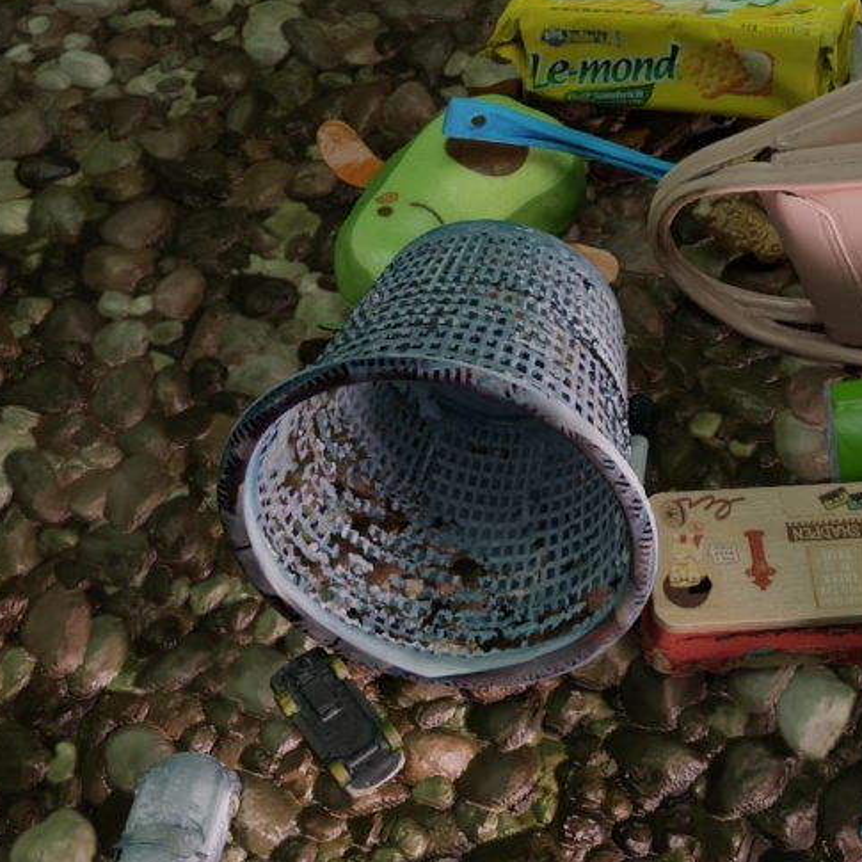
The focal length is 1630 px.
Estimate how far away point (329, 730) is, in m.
0.873
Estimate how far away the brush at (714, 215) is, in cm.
101.9
